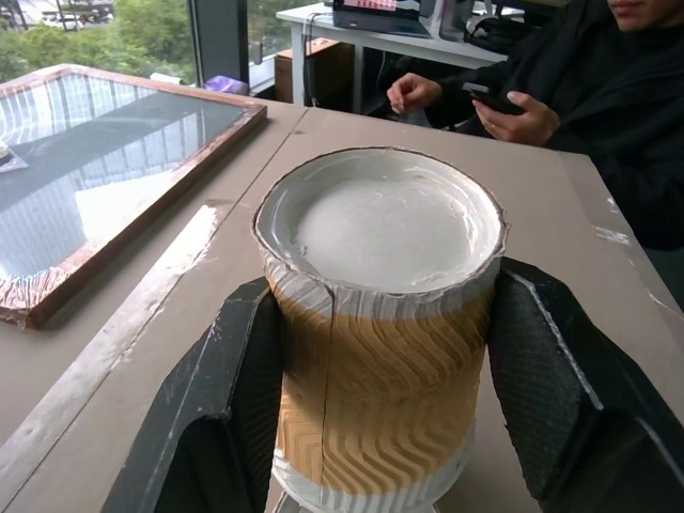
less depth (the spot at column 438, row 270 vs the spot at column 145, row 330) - the spot at column 438, row 270
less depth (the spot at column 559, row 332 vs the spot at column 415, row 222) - the spot at column 559, row 332
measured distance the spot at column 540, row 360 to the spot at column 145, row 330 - 10 inches
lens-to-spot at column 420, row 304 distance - 3 inches
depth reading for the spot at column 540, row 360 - 3 inches
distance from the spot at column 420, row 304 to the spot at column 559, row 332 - 1 inch
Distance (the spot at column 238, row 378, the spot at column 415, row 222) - 2 inches
